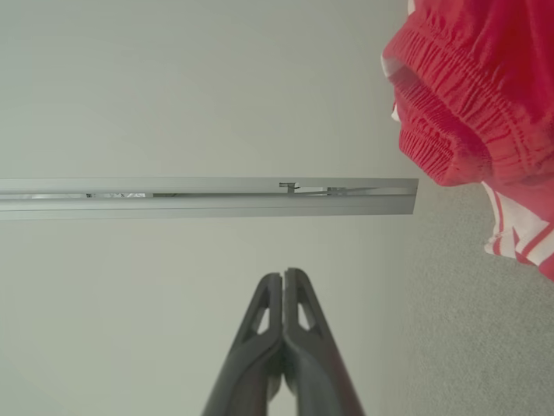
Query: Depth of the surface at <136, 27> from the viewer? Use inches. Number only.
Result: 24.7
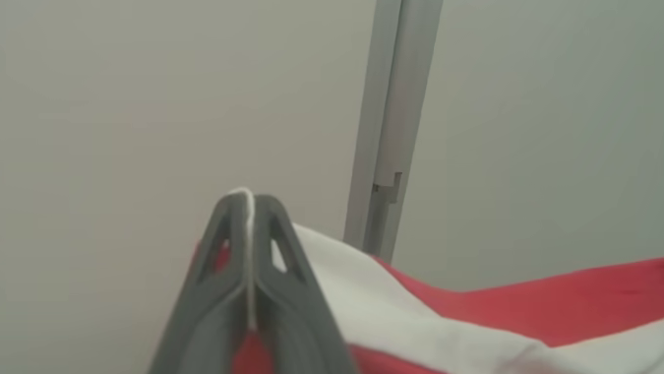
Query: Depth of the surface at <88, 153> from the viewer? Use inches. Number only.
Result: 13.2
